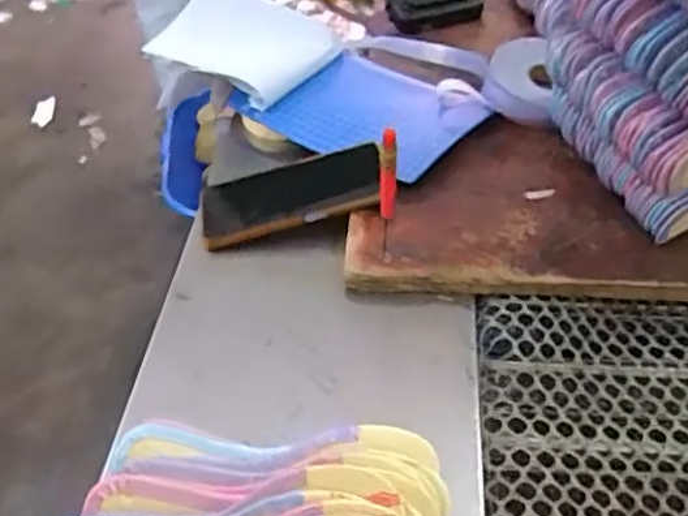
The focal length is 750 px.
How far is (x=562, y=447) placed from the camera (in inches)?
19.51

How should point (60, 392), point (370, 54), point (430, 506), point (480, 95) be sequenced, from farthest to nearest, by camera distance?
1. point (60, 392)
2. point (370, 54)
3. point (480, 95)
4. point (430, 506)

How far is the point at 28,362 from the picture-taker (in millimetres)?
1543

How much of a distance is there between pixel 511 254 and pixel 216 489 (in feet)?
0.919

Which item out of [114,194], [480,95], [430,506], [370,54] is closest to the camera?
[430,506]

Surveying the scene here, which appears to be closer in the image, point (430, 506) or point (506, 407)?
point (430, 506)

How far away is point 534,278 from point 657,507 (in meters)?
0.175

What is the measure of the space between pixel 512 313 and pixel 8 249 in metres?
1.604

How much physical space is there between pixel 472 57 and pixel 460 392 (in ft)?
1.250

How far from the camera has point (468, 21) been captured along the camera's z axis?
0.834 metres

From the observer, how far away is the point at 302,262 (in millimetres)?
607

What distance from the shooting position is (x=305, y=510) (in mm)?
390

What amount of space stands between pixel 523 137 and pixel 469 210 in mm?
111

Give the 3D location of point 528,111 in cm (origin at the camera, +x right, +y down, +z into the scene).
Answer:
(17.0, -13.5, 69.1)

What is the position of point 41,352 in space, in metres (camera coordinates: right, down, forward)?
(-0.620, 0.193, 1.542)

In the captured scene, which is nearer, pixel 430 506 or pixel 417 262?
pixel 430 506

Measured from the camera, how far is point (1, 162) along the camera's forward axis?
2133mm

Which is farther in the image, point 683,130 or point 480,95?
point 480,95

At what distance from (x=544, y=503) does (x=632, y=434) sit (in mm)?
88

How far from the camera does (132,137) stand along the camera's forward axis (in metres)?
2.033

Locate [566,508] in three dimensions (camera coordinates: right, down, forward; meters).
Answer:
(0.136, 0.153, 0.460)

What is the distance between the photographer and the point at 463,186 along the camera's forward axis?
64.5cm

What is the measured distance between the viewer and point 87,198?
191.4 cm
